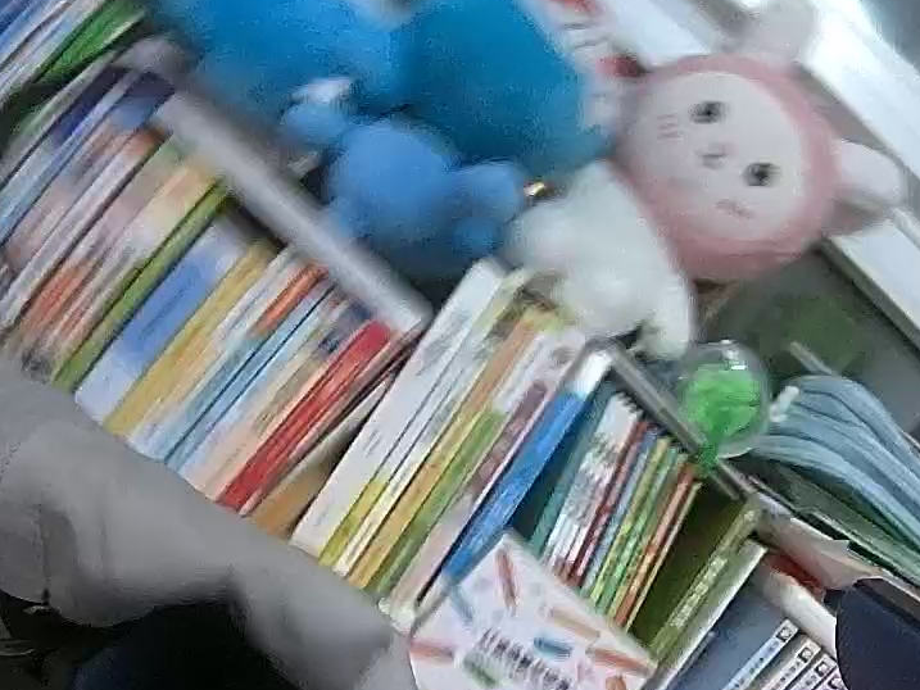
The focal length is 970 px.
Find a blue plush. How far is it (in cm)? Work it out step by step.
Location: (395, 186)
Edges: (367, 245), (418, 127)
Apparent size = sqrt((418 - 367)^2 + (245 - 127)^2) = 129 px
Physical size ≈ 7.4 cm
Depth = focal length * physical size / apparent size = 970 * 7.4 / 129 = 55.6 cm
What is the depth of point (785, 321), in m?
0.696
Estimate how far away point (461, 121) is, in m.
0.534
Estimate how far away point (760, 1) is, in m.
0.656
